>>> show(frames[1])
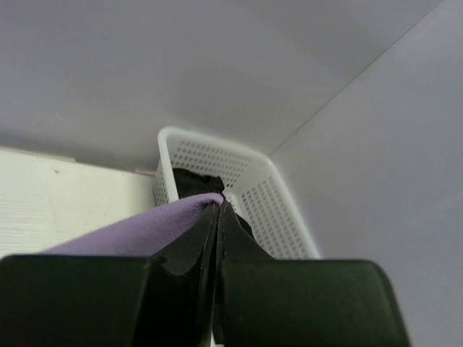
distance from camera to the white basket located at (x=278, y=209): 54 cm.
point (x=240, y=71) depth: 40 cm.
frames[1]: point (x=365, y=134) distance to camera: 45 cm.
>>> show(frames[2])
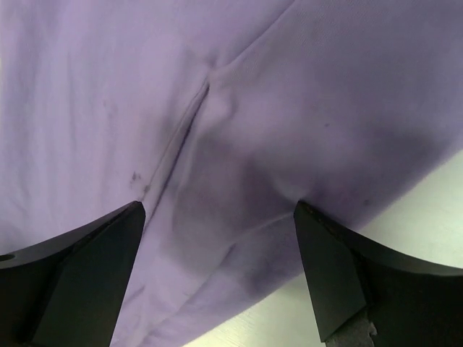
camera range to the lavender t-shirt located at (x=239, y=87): 13 cm.
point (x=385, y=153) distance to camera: 12 cm.
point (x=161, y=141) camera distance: 16 cm.
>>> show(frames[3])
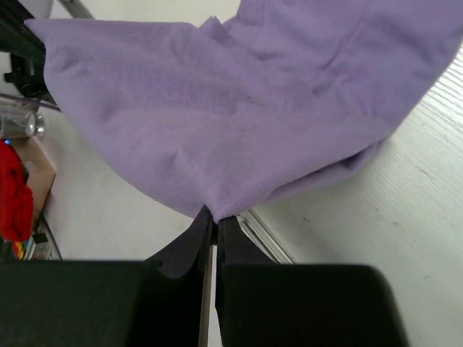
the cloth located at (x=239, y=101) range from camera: 27 cm.
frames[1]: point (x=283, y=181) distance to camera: 56 cm.
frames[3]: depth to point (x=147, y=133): 17 cm.
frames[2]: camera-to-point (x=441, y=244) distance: 13 cm.
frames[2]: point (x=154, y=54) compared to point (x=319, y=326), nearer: Point (x=319, y=326).
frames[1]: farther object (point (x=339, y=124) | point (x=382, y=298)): Point (x=339, y=124).
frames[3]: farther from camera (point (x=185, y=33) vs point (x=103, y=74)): Point (x=185, y=33).
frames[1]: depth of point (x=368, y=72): 46 cm.
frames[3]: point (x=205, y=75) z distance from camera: 27 cm.
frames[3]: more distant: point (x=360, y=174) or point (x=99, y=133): Point (x=360, y=174).
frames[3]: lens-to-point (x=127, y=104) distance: 20 cm.
